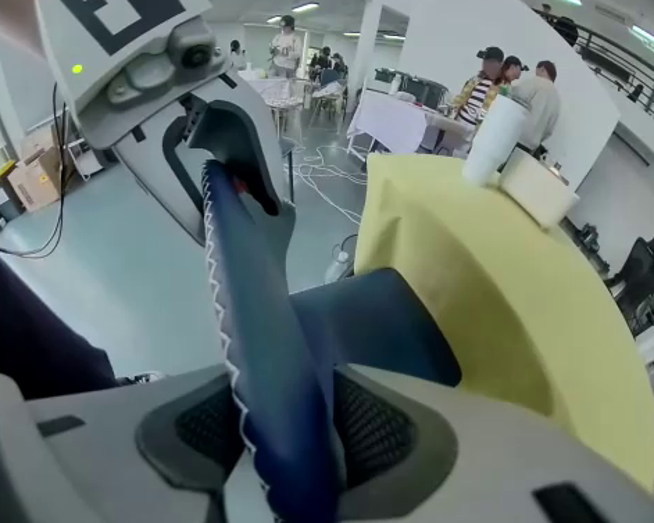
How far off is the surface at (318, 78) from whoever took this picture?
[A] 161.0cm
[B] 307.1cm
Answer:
[B] 307.1cm
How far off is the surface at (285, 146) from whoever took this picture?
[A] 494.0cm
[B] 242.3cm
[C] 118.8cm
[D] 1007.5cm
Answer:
[C] 118.8cm
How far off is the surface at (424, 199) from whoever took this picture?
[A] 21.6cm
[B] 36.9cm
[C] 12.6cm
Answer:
[B] 36.9cm
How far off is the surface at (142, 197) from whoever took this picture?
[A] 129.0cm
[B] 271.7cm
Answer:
[A] 129.0cm
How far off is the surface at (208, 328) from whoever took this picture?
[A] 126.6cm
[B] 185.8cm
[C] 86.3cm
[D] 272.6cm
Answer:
[C] 86.3cm
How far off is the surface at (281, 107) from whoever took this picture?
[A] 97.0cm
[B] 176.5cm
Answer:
[B] 176.5cm
